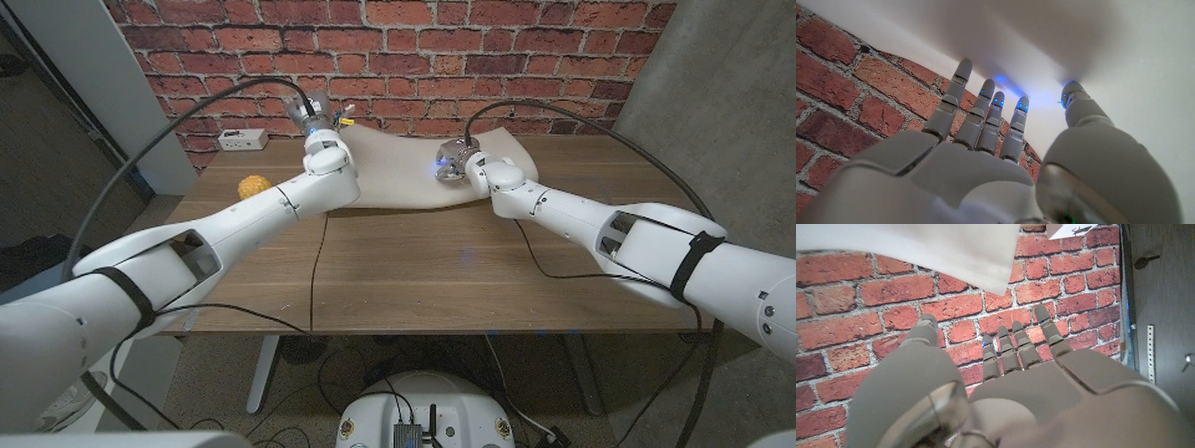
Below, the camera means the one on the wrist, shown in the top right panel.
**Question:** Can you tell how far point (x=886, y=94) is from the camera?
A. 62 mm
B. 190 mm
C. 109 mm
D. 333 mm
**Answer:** D

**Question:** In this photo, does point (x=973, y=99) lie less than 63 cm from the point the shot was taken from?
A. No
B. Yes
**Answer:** B

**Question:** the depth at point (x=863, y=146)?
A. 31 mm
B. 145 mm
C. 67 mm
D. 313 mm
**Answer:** D

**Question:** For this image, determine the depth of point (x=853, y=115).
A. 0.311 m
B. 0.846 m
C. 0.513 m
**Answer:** A

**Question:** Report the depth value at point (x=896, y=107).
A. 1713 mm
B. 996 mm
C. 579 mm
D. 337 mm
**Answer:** D

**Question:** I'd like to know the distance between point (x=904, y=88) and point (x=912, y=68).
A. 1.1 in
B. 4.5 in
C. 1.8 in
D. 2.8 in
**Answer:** C

